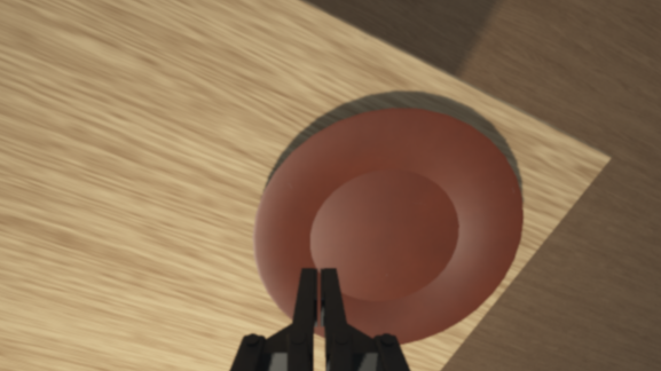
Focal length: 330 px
Query: How far to go forward till I'm level with the plate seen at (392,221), in millimetres? Tell me briefly.
Result: Estimated 167 mm.
Query: Along the direction of approach, how far does point (458,207) lie ahead of the tips, in millimetres? Tell me briefly.
Result: 168 mm or so.
Query: Camera view: the plate left or right of the gripper? Answer in a sentence.
Result: I'm going with right.
